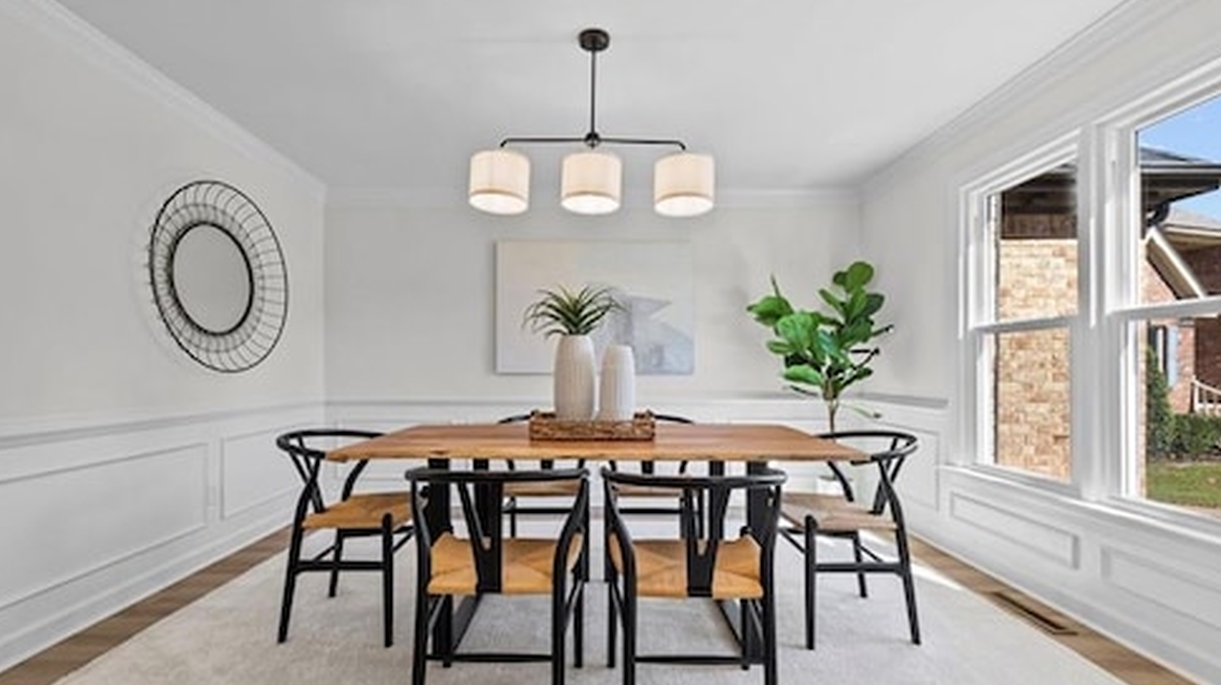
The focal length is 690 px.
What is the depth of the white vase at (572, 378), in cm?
273.0
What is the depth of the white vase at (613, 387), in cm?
278.3
